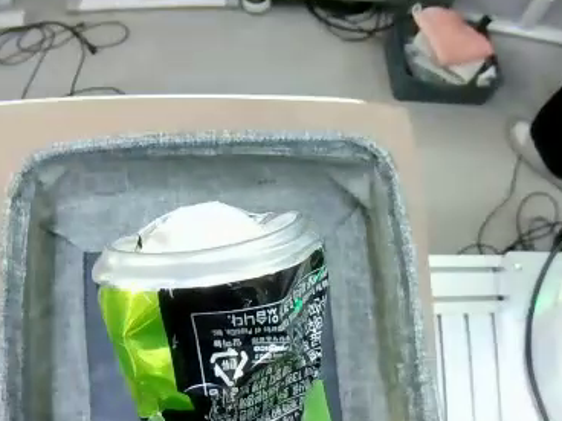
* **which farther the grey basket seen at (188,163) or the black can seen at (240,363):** the grey basket
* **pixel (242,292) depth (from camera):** 10.6 cm
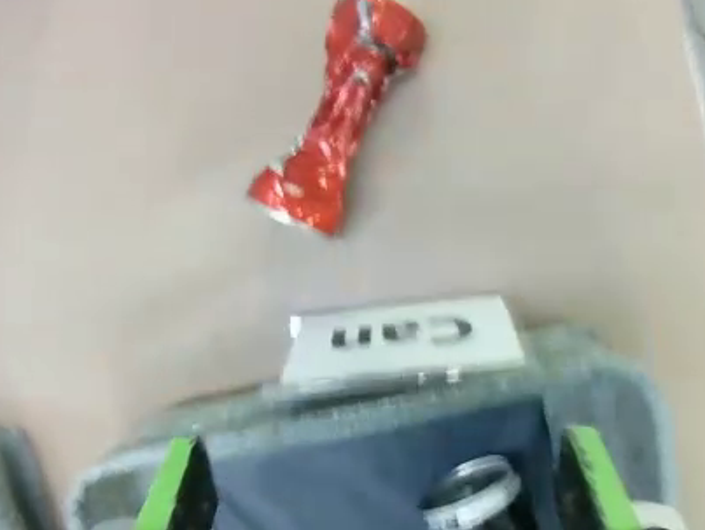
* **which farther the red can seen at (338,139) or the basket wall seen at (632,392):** the red can
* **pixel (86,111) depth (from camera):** 36.3 cm
